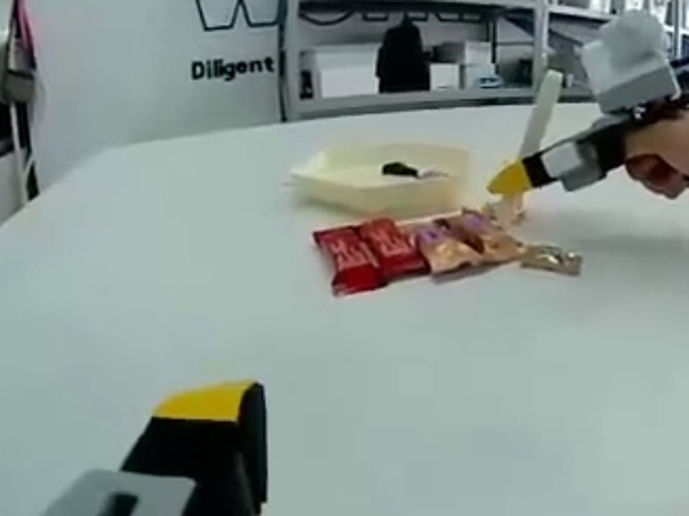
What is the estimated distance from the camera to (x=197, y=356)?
272 millimetres

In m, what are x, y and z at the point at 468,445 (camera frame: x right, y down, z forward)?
(0.051, 0.087, 0.185)

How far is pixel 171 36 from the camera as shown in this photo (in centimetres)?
225.3

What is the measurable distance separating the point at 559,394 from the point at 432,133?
2.391 ft

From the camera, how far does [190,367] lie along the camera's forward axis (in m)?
0.262

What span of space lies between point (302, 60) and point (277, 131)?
1253mm

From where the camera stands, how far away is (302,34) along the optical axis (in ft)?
7.443

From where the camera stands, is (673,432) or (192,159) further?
(192,159)

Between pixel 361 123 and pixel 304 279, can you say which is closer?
pixel 304 279

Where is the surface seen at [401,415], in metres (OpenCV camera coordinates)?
(0.024, 0.078, 0.210)

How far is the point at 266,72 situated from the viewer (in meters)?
2.435

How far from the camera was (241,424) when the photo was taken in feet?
0.328

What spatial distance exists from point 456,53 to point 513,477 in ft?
8.407

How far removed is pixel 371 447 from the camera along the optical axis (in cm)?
19.4

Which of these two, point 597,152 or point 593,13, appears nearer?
point 597,152

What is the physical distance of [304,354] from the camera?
26.5cm

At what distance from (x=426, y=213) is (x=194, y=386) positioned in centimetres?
29.4

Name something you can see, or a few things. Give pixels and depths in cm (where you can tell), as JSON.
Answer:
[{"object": "tray", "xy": [378, 175]}, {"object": "white round table", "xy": [473, 361], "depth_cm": 23.9}]
